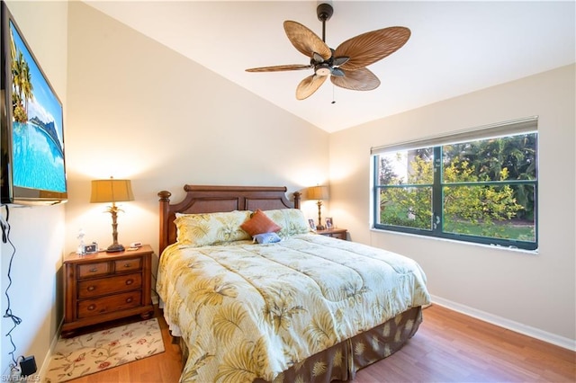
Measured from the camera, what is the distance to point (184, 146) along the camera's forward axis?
10.9 feet

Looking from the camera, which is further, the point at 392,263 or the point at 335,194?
the point at 335,194

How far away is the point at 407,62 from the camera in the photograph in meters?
2.60

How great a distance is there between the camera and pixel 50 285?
2.17m

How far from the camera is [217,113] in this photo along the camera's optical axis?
11.7ft

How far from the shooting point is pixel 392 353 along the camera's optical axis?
2.14 meters

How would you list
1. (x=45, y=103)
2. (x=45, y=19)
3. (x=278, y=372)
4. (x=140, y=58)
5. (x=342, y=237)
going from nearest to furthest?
(x=278, y=372) < (x=45, y=103) < (x=45, y=19) < (x=140, y=58) < (x=342, y=237)

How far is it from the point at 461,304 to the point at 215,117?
3739mm

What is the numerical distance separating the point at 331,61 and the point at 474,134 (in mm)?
1984

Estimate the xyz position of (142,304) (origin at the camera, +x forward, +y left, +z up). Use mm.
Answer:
(2670, 1474, -1145)

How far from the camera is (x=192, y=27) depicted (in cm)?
279

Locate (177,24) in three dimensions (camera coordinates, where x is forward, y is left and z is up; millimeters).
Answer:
(2801, 1173, 1776)

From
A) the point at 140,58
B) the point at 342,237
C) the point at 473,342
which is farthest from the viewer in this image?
the point at 342,237

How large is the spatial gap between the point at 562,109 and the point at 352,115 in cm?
220

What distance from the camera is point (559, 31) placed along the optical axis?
1998mm

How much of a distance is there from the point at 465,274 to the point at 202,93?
3.83m

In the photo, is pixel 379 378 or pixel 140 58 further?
pixel 140 58

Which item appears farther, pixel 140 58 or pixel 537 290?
pixel 140 58

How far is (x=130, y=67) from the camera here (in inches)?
118

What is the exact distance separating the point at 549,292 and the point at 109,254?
4.08 metres

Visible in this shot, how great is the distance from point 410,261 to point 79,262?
2.95m

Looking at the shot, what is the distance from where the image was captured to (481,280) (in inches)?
110

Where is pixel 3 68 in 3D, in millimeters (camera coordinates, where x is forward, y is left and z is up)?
(1041, 1126, 486)
